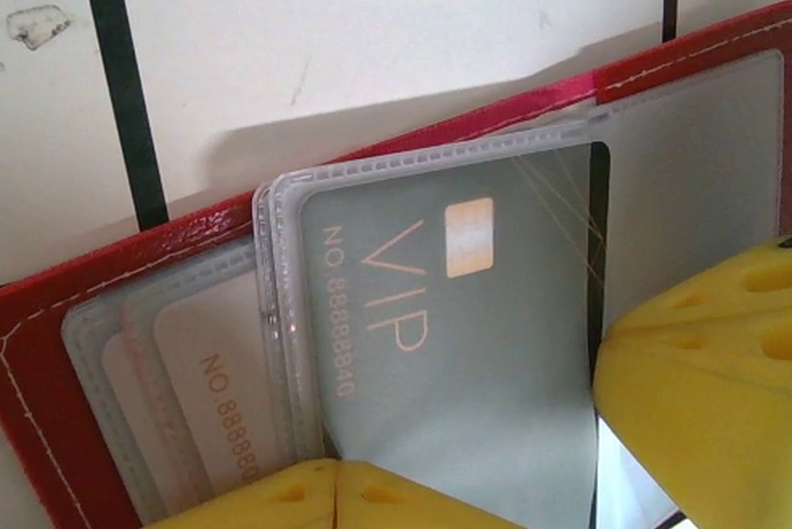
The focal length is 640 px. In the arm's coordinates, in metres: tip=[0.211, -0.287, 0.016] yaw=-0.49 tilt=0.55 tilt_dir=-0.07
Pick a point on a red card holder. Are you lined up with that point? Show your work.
Red card holder: at (12, 343)
Going straight down, the gripper lands at: (305, 460)
Offset right in the image ≈ -0.040 m
Offset up in the image ≈ 0.028 m
Image right, in the arm's axes = (cos(yaw), sin(yaw)) = (cos(-0.49), sin(-0.49)) = (0.882, -0.471)
Image up, in the arm's axes = (-sin(yaw), cos(yaw)) = (0.471, 0.882)
Move = offset right × image right + offset up × image up = -0.040 × (0.882, -0.471) + 0.028 × (0.471, 0.882) = (-0.022, 0.044) m
Target = tip + move = (0.211, -0.287) + (-0.022, 0.044) = (0.189, -0.243) m
Distance to move = √((-0.022)² + 0.044²) = 0.049 m
Lined up (within 0.02 m)? 0.049 ≥ 0.02, so no
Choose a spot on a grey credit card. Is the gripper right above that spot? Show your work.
Grey credit card: at (450, 278)
Going straight down, the gripper lands at: (305, 460)
Offset right in the image ≈ 0.019 m
Offset up in the image ≈ 0.030 m
Image right, in the arm's axes = (cos(yaw), sin(yaw)) = (cos(-0.49), sin(-0.49)) = (0.882, -0.471)
Image up, in the arm's axes = (-sin(yaw), cos(yaw)) = (0.471, 0.882)
Move = offset right × image right + offset up × image up = 0.019 × (0.882, -0.471) + 0.030 × (0.471, 0.882) = (0.031, 0.018) m
Target = tip + move = (0.211, -0.287) + (0.031, 0.018) = (0.242, -0.269) m
Distance to move = √(0.031² + 0.018²) = 0.036 m
Lined up (within 0.02 m)? 0.036 ≥ 0.02, so no
